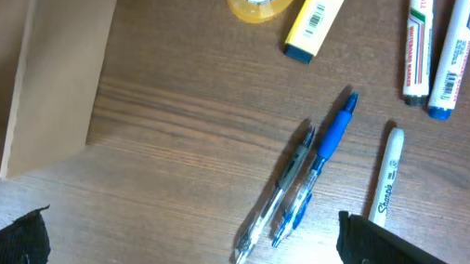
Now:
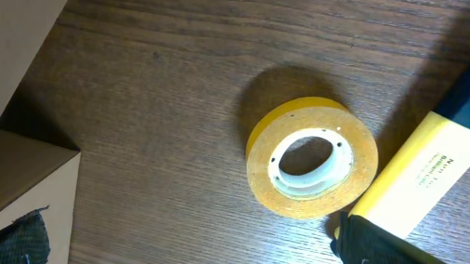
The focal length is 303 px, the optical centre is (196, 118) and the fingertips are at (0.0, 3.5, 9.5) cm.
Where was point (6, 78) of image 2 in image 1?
out of view
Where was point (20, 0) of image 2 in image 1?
out of view
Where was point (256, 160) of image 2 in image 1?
out of view
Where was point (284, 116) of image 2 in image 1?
out of view
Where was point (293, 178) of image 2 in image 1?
[256, 0]
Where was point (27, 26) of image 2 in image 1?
out of view
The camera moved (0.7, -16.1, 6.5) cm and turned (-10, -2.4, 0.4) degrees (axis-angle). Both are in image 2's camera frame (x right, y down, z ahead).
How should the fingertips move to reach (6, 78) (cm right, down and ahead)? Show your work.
Same point in image 1: out of view, so can't triangulate
Depth: about 9.5 cm
Right of the camera = (x - centre x) * depth / focal length = (6 - 196) * 9.5 / 303 = -6.0 cm
Down from the camera = (y - centre y) * depth / focal length = (78 - 118) * 9.5 / 303 = -1.3 cm
From the fingertips = (right, down, depth) - fingertips = (-6.0, -1.3, 9.5) - (0.0, 3.5, 9.5) = (-6.0, -4.8, 0.0) cm
Would closing now pinch that exact spot? no
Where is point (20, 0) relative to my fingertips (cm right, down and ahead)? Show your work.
Same point in image 1: out of view, so can't triangulate
Depth: about 9.0 cm
Right of the camera = (x - centre x) * depth / focal length = (20 - 196) * 9.0 / 303 = -5.2 cm
Down from the camera = (y - centre y) * depth / focal length = (0 - 118) * 9.0 / 303 = -3.5 cm
From the fingertips = (right, down, depth) - fingertips = (-5.2, -3.5, 9.0) - (0.0, 3.5, 9.5) = (-5.2, -7.0, -0.5) cm
Would closing now pinch that exact spot? no
